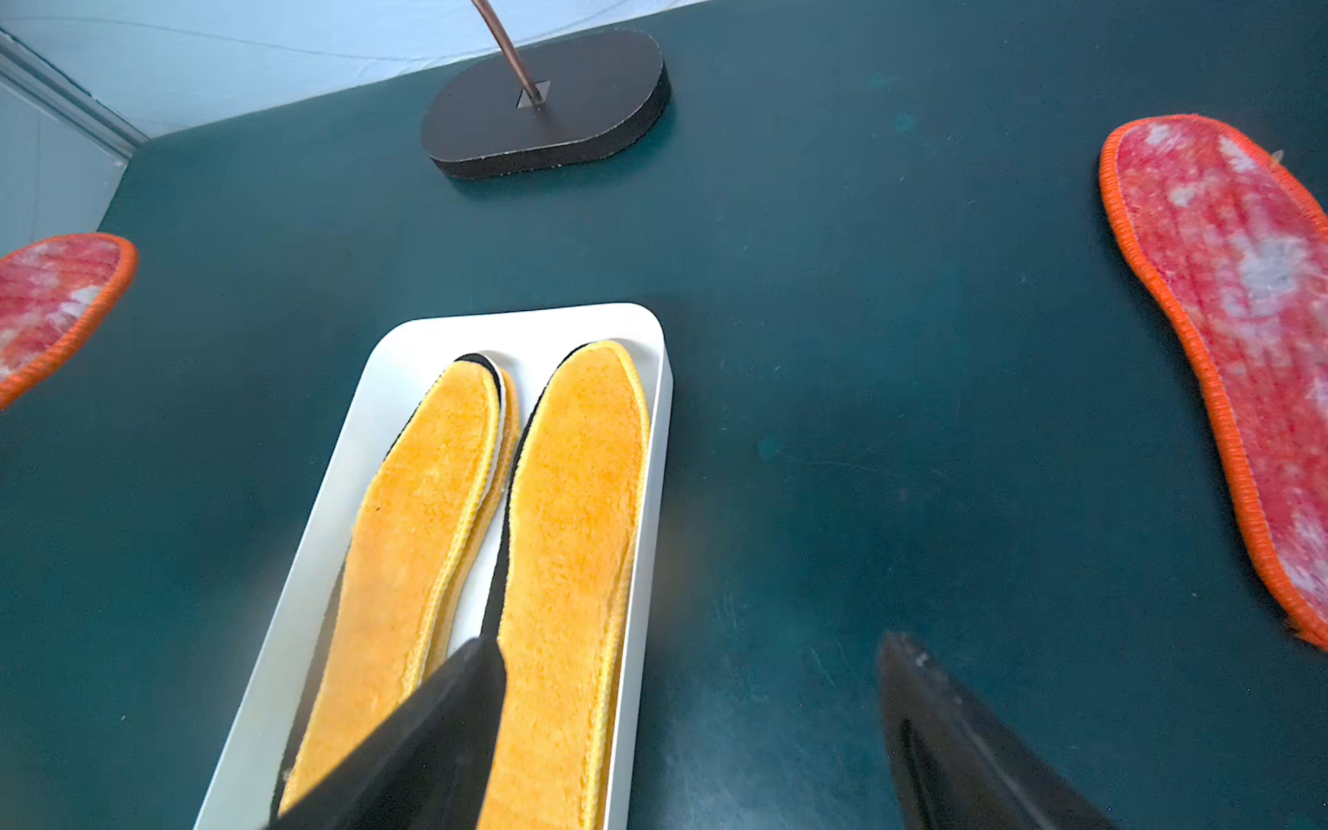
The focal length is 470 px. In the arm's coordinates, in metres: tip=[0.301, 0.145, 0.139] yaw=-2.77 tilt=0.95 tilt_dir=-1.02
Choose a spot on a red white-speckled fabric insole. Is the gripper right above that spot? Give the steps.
Red white-speckled fabric insole: pixel (1219, 226)
Where the gripper would land: (753, 668)
Offset right in the picture: about 0.239 m
Offset up in the picture: about 0.179 m
Picture right, in the arm's axes = (cos(yaw), sin(yaw)) = (cos(-2.77), sin(-2.77)) = (-0.932, -0.363)
Picture up, in the arm's axes = (-sin(yaw), cos(yaw)) = (0.363, -0.932)
Move = offset right * picture right + offset up * picture up = 0.239 * (-0.932, -0.363) + 0.179 * (0.363, -0.932) = (-0.158, -0.254) m
Target = tip + move = (0.301, 0.145) + (-0.158, -0.254) = (0.143, -0.109) m
Length of the move = sqrt((-0.158)^2 + (-0.254)^2) = 0.299 m
Lined up (within 0.02 m)? 0.299 >= 0.02, so no
